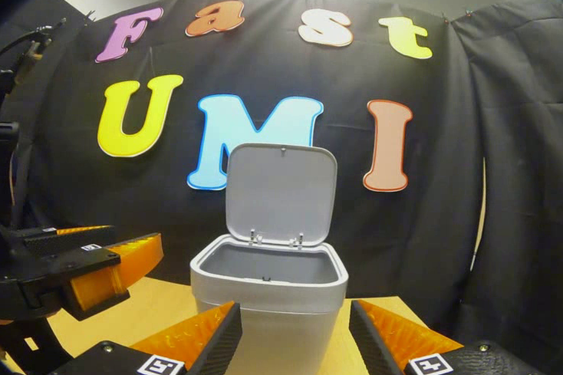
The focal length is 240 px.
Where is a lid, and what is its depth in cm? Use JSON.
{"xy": [281, 185], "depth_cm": 41.8}
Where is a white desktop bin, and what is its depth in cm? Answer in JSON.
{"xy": [271, 268], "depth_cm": 43.5}
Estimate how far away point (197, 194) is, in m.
0.617
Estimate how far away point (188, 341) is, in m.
0.089
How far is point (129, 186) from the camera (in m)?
0.607
